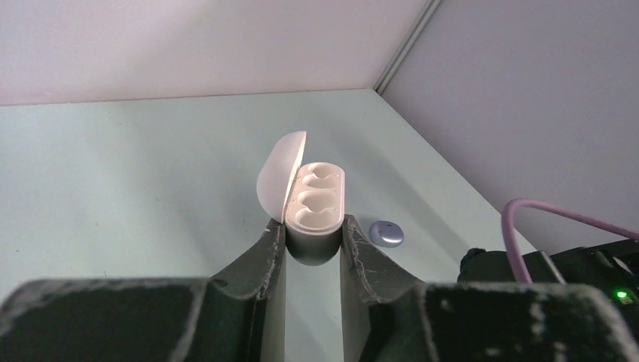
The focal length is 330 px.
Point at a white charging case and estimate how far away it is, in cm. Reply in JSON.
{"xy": [300, 191], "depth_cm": 13.4}
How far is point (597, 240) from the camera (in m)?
0.742
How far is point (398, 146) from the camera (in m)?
0.823
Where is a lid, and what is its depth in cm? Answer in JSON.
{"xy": [278, 173], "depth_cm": 13.3}
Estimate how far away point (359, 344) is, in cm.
7.6
